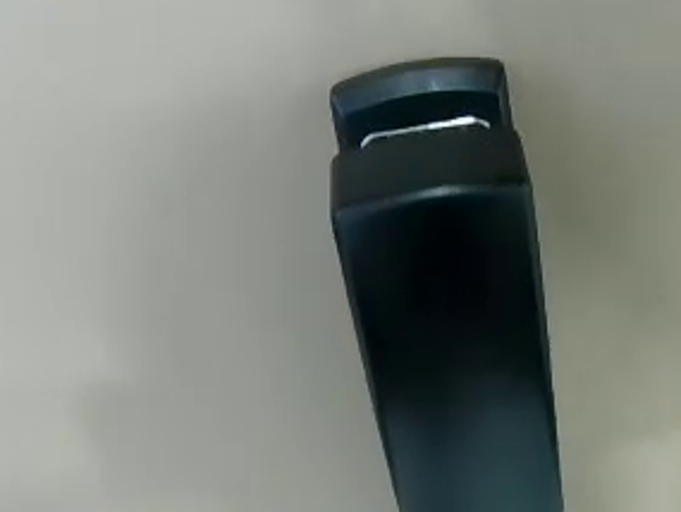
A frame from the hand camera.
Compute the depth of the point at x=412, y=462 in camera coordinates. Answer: 13.2 centimetres
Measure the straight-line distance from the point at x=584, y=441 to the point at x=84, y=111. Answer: 12.7 centimetres
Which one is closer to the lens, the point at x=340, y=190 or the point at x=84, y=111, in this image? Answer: the point at x=340, y=190
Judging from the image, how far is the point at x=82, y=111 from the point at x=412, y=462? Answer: 9.4 centimetres
